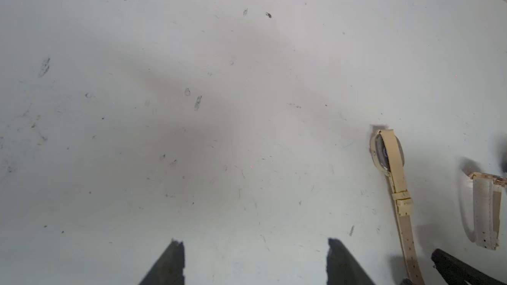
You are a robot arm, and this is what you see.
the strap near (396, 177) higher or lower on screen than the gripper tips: Higher.
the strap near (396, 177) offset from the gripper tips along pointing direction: 4.8 inches.
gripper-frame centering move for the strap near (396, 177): Right by 5.2 inches / down by 2.9 inches.
